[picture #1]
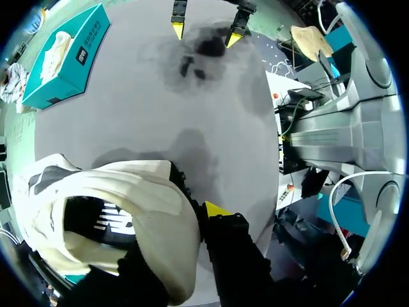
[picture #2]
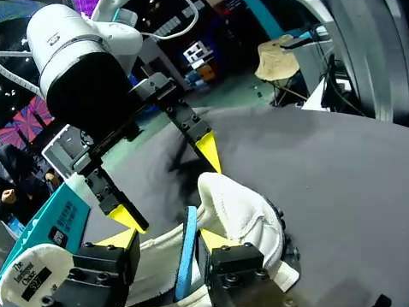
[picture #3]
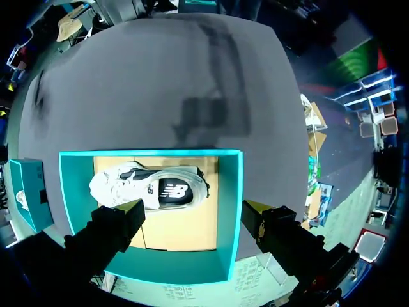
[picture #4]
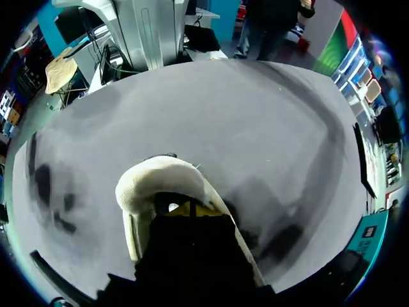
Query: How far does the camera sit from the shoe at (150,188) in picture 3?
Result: It's about 231 mm away.
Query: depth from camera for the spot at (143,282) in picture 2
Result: Its depth is about 144 mm.
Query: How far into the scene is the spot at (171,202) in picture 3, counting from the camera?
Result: Maybe 268 mm.
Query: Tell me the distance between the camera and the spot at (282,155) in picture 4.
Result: Around 192 mm.
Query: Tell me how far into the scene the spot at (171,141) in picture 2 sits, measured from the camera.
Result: Approximately 621 mm.
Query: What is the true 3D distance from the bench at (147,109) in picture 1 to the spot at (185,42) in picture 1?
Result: Roughly 261 mm in a straight line.
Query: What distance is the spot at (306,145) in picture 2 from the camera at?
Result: Estimated at 251 mm.
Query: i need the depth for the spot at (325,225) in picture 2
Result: It's roughly 146 mm from the lens.
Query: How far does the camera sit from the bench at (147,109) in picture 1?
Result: I'd estimate 327 mm.
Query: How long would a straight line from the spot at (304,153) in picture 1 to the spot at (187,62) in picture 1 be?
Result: About 720 mm, straight-line.
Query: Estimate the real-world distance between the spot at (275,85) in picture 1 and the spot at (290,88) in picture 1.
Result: It's about 150 mm.
